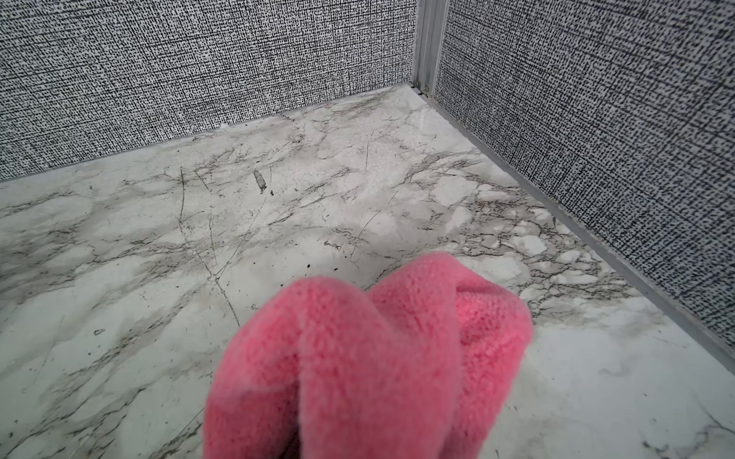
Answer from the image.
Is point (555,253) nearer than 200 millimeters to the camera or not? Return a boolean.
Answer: False
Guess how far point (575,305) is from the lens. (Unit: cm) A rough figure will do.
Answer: 24 centimeters.
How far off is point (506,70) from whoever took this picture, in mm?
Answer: 392 millimeters.
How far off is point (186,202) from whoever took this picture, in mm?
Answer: 327 millimeters.
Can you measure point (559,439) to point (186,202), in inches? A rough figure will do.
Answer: 16 inches.
